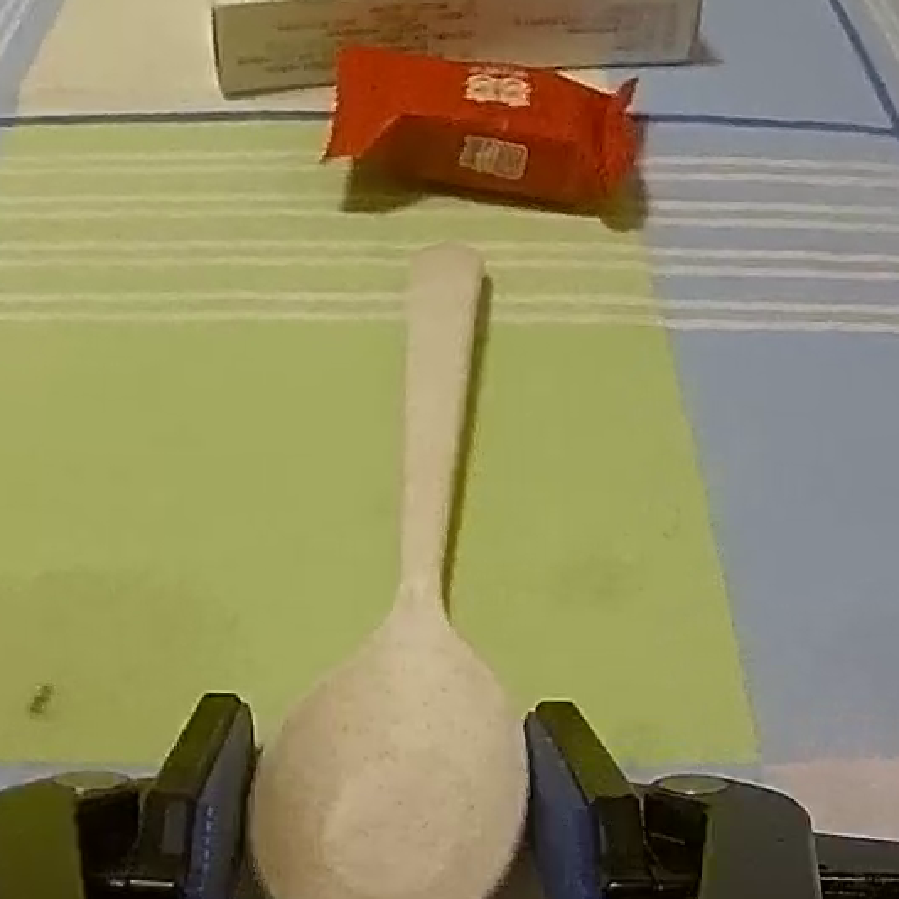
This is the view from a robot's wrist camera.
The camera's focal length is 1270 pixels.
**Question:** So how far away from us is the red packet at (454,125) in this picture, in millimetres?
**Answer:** 263 millimetres.

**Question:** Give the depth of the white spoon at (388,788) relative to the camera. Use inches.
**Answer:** 5.7 inches.

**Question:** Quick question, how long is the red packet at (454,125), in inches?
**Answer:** 2.6 inches.

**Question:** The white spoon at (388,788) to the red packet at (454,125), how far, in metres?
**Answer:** 0.160 metres.

